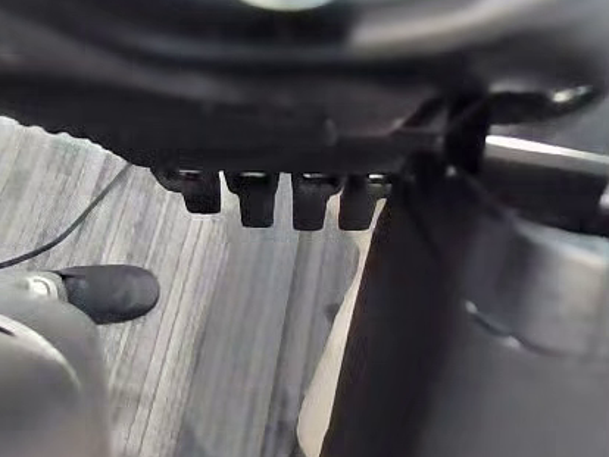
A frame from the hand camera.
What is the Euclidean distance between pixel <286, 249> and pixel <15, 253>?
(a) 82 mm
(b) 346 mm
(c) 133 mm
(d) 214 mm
b

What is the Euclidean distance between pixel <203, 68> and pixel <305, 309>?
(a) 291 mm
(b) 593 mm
b

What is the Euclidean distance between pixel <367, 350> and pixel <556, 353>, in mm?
24 mm

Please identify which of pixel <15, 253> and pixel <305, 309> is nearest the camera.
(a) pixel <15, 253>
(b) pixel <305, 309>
a

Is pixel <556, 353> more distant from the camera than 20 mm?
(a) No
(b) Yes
b

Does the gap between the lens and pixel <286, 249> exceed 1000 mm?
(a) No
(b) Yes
a

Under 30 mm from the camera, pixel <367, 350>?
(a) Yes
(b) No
b

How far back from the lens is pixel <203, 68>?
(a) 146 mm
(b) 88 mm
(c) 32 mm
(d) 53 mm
d

